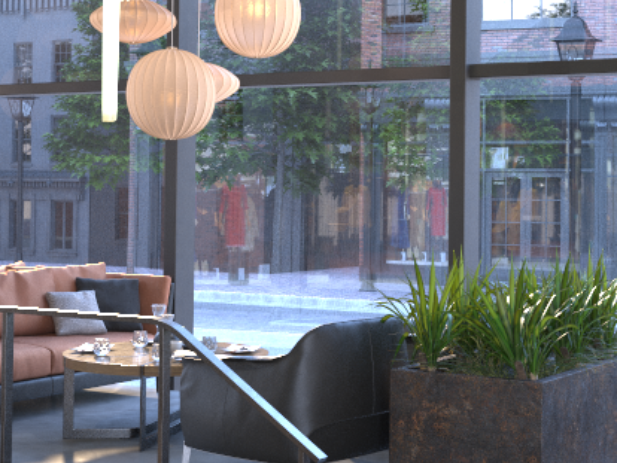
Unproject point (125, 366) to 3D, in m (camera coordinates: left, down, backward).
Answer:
(0.90, 0.67, -6.64)

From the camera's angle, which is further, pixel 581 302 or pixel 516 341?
pixel 581 302

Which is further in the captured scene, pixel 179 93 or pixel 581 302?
pixel 179 93

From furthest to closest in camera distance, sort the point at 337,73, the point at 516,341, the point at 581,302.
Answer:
1. the point at 337,73
2. the point at 581,302
3. the point at 516,341

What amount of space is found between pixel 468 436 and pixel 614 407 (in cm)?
92

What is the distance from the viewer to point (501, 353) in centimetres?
548

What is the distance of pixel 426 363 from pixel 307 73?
2.91 m

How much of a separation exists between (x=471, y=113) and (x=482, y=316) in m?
2.04

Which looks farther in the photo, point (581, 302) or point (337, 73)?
point (337, 73)

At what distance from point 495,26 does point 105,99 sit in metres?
4.64

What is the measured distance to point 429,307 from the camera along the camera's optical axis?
227 inches

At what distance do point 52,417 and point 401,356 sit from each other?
2.52 metres

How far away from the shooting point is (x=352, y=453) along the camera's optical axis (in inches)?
226

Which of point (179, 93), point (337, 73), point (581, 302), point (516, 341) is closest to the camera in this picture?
point (516, 341)

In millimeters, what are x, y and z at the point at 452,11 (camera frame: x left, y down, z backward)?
(-826, -1266, -7505)

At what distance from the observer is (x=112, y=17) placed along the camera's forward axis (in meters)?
3.29

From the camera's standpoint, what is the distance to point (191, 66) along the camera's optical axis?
680cm

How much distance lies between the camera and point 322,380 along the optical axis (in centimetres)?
559

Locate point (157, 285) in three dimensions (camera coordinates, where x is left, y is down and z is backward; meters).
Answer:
(0.97, 0.34, -8.56)

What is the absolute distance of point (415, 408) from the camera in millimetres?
5627

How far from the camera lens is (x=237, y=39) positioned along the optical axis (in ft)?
22.9

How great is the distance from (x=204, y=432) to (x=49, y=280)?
281 cm

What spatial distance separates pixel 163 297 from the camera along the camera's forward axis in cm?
853
